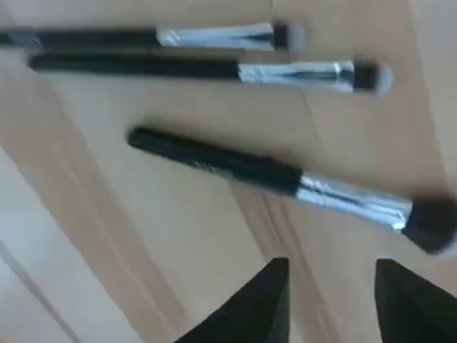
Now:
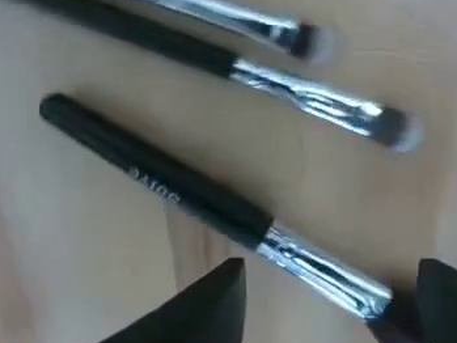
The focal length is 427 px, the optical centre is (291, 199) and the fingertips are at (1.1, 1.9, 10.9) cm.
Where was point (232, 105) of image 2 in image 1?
[251, 98]
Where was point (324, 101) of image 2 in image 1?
[311, 75]
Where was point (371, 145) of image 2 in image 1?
[359, 96]
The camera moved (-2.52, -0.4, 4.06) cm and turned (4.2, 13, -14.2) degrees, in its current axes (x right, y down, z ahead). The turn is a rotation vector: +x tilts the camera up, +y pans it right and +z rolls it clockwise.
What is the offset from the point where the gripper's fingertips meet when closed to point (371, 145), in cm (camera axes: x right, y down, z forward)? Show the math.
Match in image 1: (359, 96)
Lens distortion: small
Corrected for the turn = (359, 96) rotated by (-4.2, -13, 14.2) degrees = (281, 137)
Shift in x = 281 - 371 = -90 px
Pixels from centre = 281 - 291 = -10 px
Depth = (focal length * move right - pixels from centre * move ahead) / shift = (427 * (-2.52) - (-10) * 4.06) / (-90) = (-1076.04 - (-40.6)) / (-90) = -1035.44 / (-90) = 11.5 cm
Right of the camera = (x - centre x) * depth / focal length = (371 - 291) * 11.5 / 427 = 2.2 cm
Down from the camera = (y - centre y) * depth / focal length = (145 - 199) * 11.5 / 427 = -1.5 cm
Offset = (right, down, depth) - fingertips = (2.2, -1.5, 11.5) - (1.1, 1.9, 10.9) = (1.1, -3.4, 0.6) cm
Would the fingertips close on that exact spot? no
